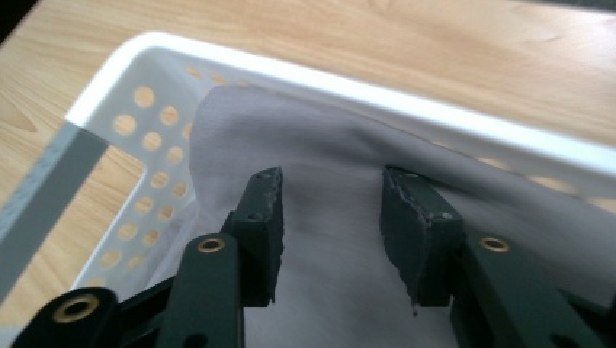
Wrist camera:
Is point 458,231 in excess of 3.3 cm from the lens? yes
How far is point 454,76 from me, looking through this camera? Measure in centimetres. Depth: 16 cm.
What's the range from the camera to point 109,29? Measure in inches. 10 in, roughly.
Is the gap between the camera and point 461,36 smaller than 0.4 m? yes
